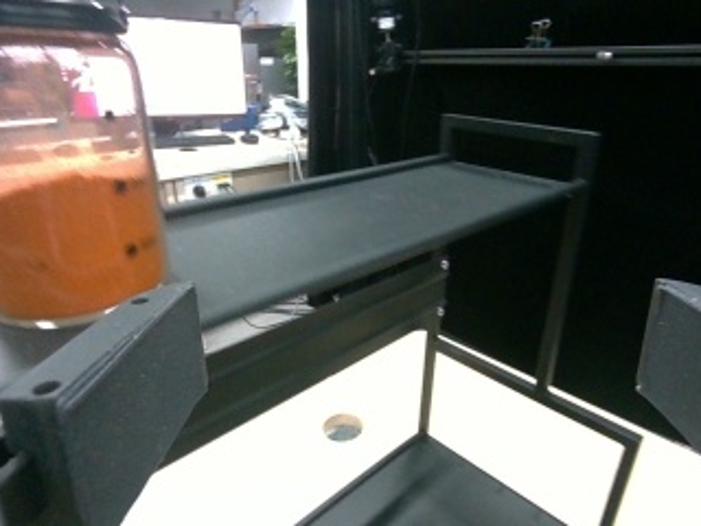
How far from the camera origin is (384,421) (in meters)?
0.57

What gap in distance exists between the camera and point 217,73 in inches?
74.08

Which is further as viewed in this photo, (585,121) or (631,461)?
(585,121)

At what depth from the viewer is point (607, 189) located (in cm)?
101.3

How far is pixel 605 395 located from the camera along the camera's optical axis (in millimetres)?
1101

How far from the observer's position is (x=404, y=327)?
40.8 cm

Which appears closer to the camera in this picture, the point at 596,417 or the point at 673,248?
the point at 596,417

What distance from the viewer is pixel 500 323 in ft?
4.15

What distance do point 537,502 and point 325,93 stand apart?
117.2 cm

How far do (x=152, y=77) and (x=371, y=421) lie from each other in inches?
65.70

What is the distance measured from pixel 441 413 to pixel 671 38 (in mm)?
833

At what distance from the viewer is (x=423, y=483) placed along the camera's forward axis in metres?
0.46

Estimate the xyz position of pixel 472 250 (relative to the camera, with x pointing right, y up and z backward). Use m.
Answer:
(0.335, 0.033, -1.288)

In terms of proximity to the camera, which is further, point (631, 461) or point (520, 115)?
point (520, 115)

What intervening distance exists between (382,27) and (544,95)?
1.605 feet

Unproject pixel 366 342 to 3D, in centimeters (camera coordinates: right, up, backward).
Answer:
(1.4, -6.4, -38.1)

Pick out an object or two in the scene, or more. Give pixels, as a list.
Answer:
- jar (51, 187)

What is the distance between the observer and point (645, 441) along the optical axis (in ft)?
1.70
